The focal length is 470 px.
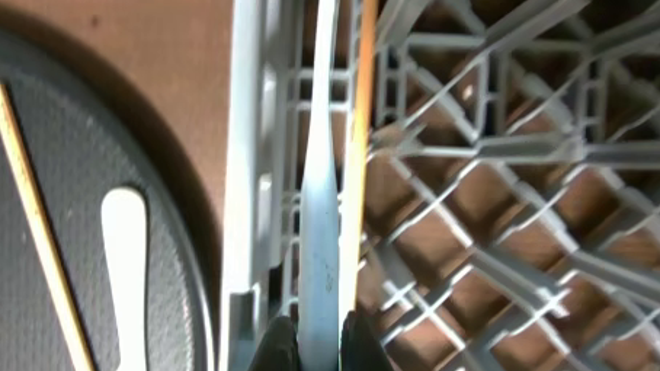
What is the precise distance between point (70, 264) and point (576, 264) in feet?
0.87

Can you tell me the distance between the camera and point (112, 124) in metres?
0.24

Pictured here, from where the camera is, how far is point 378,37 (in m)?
0.23

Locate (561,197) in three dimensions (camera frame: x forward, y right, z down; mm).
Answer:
(246, 120, 6)

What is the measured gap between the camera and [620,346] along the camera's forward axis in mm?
249

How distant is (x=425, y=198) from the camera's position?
24.5cm

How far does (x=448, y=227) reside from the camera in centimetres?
24.9

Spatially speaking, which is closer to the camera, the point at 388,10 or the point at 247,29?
the point at 247,29

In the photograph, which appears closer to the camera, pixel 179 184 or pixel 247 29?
pixel 247 29

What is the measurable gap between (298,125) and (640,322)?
0.20m

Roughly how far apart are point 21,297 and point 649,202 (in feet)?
1.08

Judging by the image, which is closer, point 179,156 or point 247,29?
point 247,29

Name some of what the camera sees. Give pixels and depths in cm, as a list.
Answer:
- chopstick (367,67): 22.9 cm
- thin pale strip (324,213): 8.8 cm

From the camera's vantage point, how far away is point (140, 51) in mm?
247

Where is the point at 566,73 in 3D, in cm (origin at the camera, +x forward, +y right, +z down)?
(23.5, 11.7, -5.6)

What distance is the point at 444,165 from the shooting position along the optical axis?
0.24 meters

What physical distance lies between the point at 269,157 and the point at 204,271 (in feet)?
0.31

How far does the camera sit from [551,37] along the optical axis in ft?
0.77
